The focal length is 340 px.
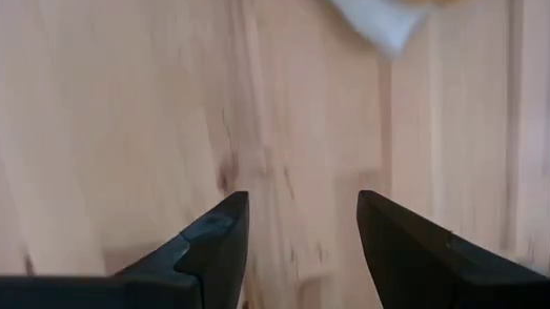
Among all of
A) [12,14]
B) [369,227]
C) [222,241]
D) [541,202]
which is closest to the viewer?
[222,241]

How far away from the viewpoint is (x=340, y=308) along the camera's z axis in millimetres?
291

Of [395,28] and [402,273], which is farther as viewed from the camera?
[395,28]

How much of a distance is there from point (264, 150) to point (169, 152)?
0.067 metres

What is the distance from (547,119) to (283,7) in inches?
10.04

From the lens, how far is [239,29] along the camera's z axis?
0.232m

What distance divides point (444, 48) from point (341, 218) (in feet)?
0.513

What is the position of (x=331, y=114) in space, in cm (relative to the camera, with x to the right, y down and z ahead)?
(4.3, -3.0, 25.8)

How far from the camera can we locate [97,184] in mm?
231

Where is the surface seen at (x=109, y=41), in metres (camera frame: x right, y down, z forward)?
(-0.105, -0.072, 0.216)

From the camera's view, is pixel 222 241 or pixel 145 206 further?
pixel 145 206

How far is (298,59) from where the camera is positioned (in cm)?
24.4

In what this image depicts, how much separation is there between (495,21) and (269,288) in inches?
11.07

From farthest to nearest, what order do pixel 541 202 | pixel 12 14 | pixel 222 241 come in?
1. pixel 541 202
2. pixel 12 14
3. pixel 222 241

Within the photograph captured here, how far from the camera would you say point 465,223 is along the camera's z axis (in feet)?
0.993

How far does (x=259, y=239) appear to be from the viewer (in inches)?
10.38

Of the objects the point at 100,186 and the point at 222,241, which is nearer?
the point at 222,241

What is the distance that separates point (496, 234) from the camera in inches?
12.30

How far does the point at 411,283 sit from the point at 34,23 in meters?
0.245

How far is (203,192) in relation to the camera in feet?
0.813

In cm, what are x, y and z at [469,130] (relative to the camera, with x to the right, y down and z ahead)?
(16.3, -2.0, 28.6)

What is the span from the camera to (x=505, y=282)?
0.184 ft

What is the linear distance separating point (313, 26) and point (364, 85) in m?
0.058
